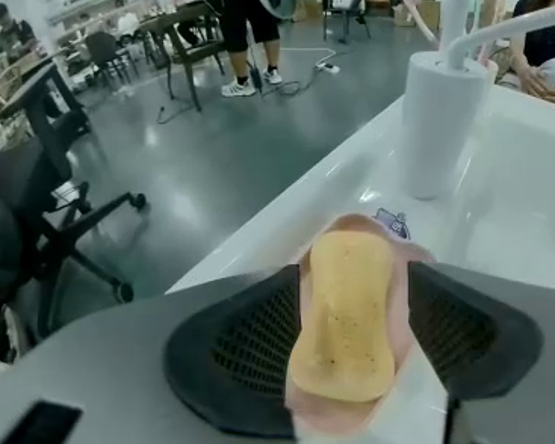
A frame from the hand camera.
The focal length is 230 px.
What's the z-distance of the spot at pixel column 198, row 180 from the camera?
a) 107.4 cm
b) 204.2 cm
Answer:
a) 107.4 cm
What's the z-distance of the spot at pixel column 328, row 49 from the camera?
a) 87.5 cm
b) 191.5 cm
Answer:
b) 191.5 cm
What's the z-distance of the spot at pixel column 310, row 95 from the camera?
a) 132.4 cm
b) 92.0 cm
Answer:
a) 132.4 cm
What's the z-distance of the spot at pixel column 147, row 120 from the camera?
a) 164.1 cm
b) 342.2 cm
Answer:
a) 164.1 cm
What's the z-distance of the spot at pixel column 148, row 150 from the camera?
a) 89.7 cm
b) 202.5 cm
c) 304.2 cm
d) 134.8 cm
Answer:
d) 134.8 cm
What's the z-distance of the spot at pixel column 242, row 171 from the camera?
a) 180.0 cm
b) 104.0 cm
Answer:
b) 104.0 cm
